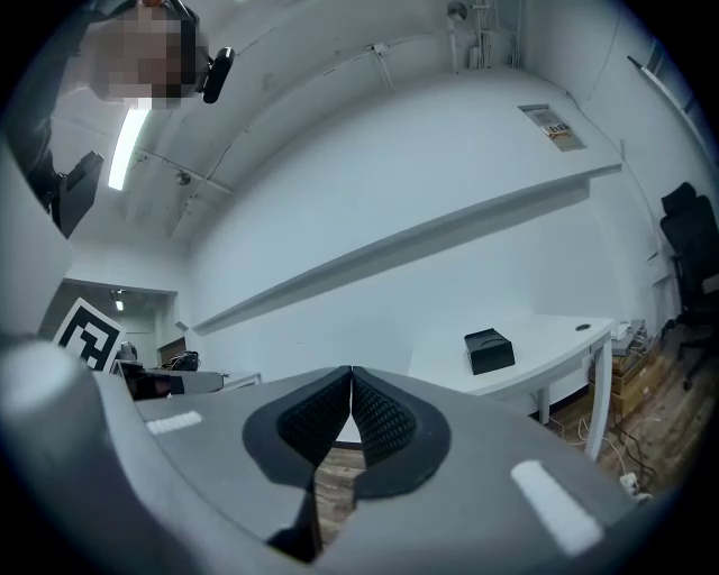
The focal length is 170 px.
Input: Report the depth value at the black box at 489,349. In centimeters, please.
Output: Somewhere near 45.8 cm.
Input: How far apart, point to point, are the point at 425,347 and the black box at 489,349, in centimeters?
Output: approx 59.4 cm
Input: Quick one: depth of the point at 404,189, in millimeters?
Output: About 1027 mm.
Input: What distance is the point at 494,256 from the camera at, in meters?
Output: About 0.908 m from the camera.
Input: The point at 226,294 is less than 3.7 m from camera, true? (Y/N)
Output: Y
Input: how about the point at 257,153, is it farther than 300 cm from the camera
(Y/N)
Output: N
